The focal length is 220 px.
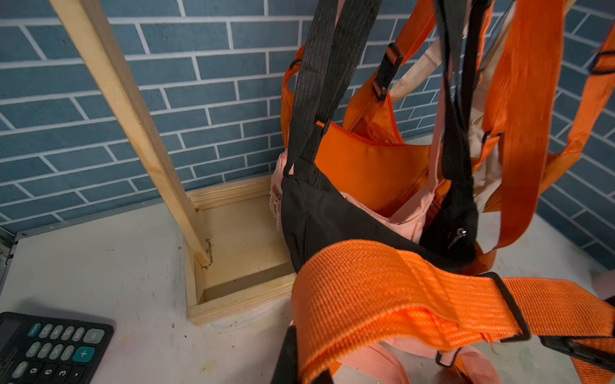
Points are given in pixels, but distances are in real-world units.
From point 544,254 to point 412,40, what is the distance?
561 mm

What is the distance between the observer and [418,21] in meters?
0.275

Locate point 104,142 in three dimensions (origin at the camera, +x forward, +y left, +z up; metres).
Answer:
(0.382, 0.349, 0.106)

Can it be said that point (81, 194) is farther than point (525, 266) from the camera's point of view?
No

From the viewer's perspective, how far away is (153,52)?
0.329 metres

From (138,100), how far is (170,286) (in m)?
0.292

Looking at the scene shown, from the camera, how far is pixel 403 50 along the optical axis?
29.9 centimetres

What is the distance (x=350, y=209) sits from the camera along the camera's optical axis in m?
0.268

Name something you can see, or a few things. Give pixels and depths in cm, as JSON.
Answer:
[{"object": "calculator", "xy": [49, 349], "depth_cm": 29.6}]

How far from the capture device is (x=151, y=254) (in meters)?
0.408

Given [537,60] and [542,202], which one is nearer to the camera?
[537,60]

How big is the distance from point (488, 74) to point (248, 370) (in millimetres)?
545

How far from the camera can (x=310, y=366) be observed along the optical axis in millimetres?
70

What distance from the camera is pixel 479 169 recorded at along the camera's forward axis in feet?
1.182

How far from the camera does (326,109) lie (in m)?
0.223

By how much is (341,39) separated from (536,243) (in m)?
0.655

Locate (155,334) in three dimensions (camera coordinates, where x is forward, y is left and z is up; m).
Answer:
(0.333, 0.225, -0.187)

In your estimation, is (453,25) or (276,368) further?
(453,25)
